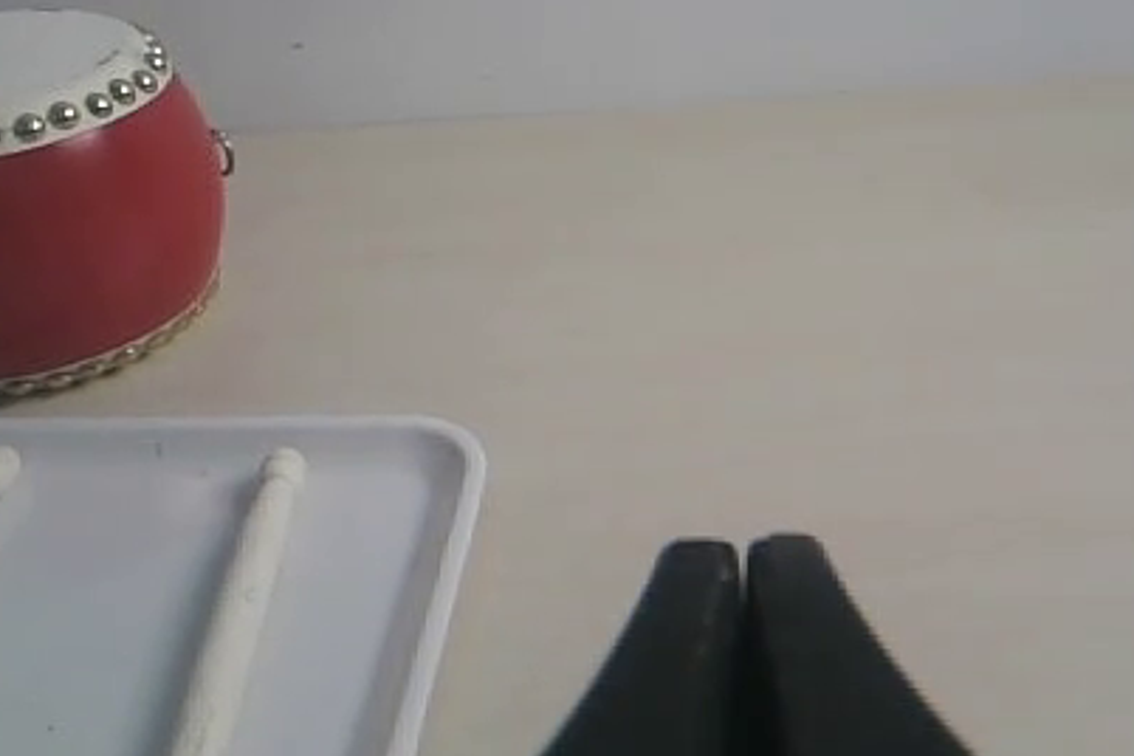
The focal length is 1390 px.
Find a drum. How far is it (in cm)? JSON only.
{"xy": [26, 167], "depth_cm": 44.5}
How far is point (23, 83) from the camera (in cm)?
46.0
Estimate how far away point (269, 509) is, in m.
0.42
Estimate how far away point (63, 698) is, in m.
0.37
